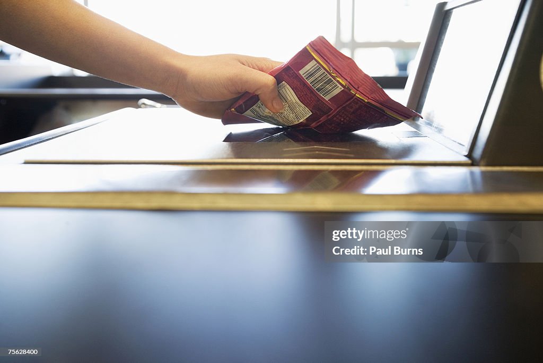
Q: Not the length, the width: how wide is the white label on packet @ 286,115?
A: About 0.042 metres.
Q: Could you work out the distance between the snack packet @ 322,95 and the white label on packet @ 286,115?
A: About 0.054 metres.
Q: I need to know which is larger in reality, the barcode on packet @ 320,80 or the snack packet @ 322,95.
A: The snack packet.
